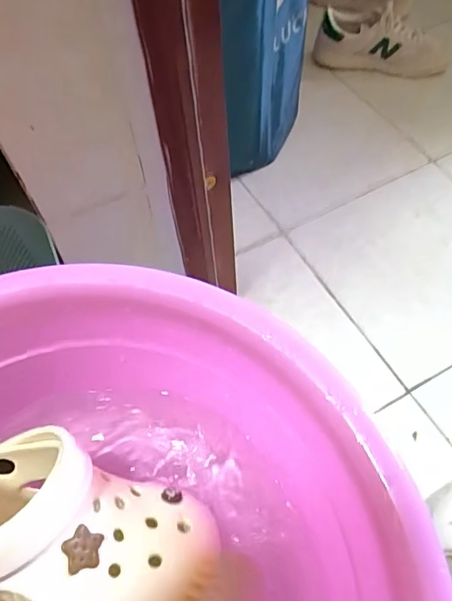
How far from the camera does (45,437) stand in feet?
1.120

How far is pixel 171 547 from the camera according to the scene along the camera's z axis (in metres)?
0.329

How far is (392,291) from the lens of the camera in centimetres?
71.0

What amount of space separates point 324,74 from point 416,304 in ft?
1.737

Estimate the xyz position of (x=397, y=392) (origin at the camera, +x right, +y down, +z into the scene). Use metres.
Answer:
(0.223, 0.119, 0.640)

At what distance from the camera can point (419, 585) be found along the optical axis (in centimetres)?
24.4

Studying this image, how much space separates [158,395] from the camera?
413 mm

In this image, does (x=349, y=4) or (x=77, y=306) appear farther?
(x=349, y=4)

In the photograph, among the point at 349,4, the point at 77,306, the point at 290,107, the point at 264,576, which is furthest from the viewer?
the point at 349,4

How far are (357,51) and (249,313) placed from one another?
0.825 metres

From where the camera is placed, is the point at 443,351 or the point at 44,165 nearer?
the point at 44,165

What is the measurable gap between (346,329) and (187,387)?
34.9cm

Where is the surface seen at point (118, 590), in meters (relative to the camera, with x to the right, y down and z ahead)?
(-0.066, 0.178, 0.304)

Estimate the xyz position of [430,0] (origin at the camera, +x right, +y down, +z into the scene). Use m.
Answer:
(0.486, -0.715, 1.167)

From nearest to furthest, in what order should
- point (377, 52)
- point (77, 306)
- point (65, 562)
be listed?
point (65, 562) → point (77, 306) → point (377, 52)

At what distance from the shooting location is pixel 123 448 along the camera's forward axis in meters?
0.432

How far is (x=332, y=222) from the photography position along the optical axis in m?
0.773

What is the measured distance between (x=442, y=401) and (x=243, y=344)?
1.391ft

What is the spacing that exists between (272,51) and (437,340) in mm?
454

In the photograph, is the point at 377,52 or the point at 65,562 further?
the point at 377,52

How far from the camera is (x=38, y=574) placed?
29.0 centimetres

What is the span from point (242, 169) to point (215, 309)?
56.0cm

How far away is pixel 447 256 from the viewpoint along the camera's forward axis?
2.381 feet
